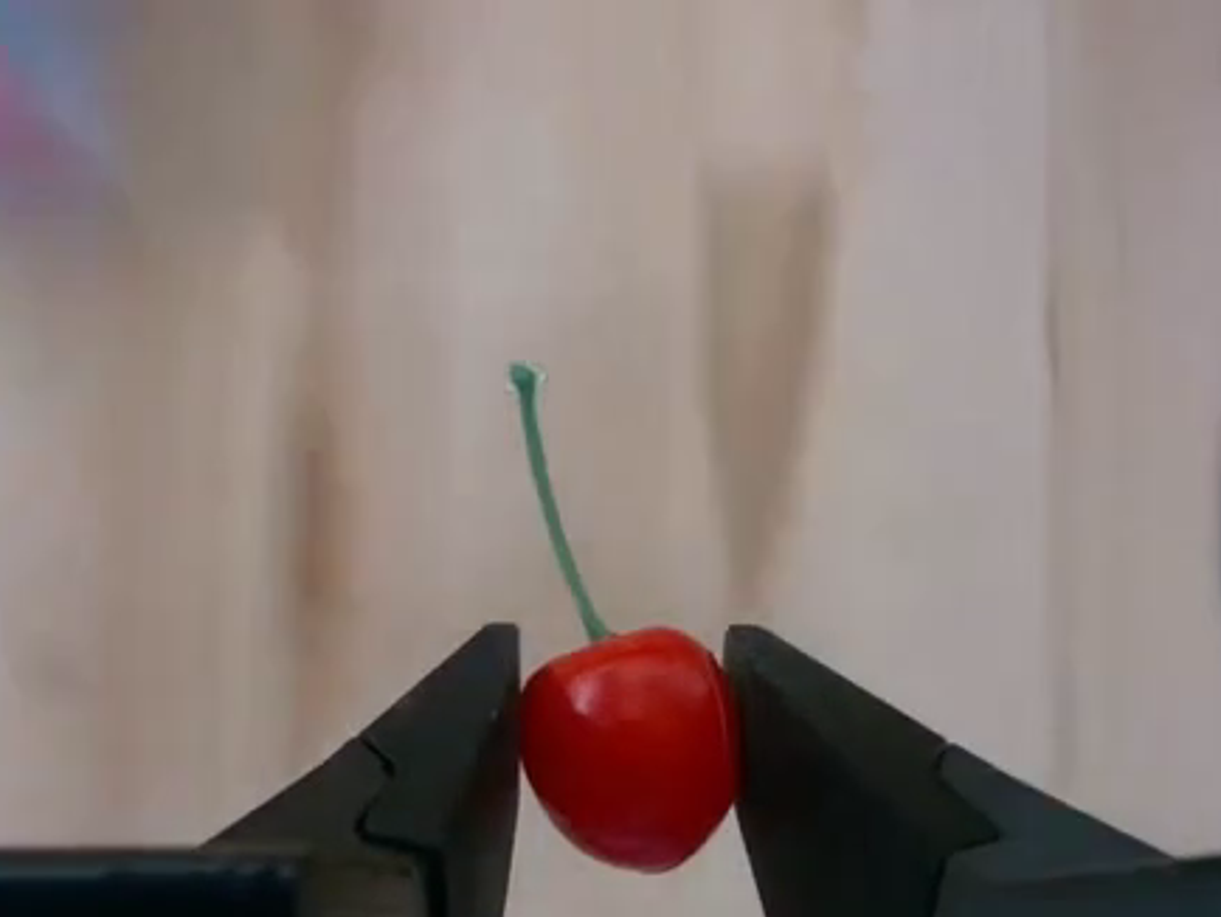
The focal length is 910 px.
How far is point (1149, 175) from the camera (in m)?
0.21
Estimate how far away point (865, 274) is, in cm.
20.7
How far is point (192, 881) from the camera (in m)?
0.04
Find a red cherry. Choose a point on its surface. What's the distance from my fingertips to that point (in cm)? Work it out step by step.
Where the fingertips would meet: pixel (640, 675), depth ≈ 11.0 cm
Red cherry: pixel (625, 718), depth ≈ 9.2 cm
Ahead = object depth - fingertip depth = 9.2 - 11.0 = -1.8 cm
Right of the fingertips ≈ -0.3 cm
Down from the fingertips ≈ 0.1 cm
Total distance = sqrt(ahead^2 + right^2 + down^2) = sqrt((-1.8)^2 + (-0.3)^2 + 0.1^2) = 1.8 cm
